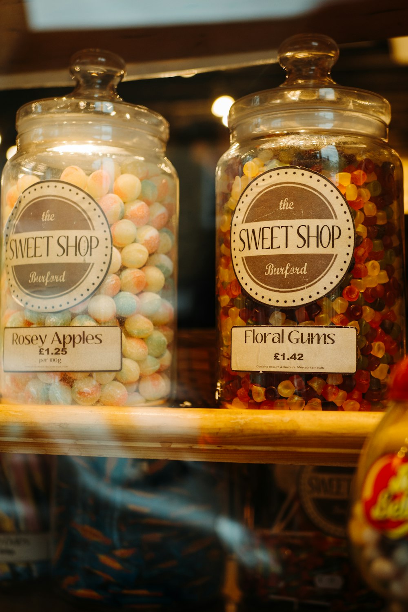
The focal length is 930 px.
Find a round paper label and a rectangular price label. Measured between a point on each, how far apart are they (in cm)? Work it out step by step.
Round paper label: at (290, 237), depth ≈ 70.2 cm
Rectangular price label: at (293, 349), depth ≈ 69.6 cm
Offset in the image plane ≈ 8.5 cm
Depth offset = 70.2 - 69.6 = 0.6 cm
Distance = √(offset in the image plane² + depth offset²) = √(8.5² + 0.6²) = 8.5 cm
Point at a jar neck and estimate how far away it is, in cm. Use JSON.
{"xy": [309, 124], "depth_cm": 74.5}
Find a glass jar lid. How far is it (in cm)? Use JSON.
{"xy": [310, 96], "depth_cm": 75.5}
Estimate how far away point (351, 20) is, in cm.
86.8
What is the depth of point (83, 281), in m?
0.732
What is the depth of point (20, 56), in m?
0.937
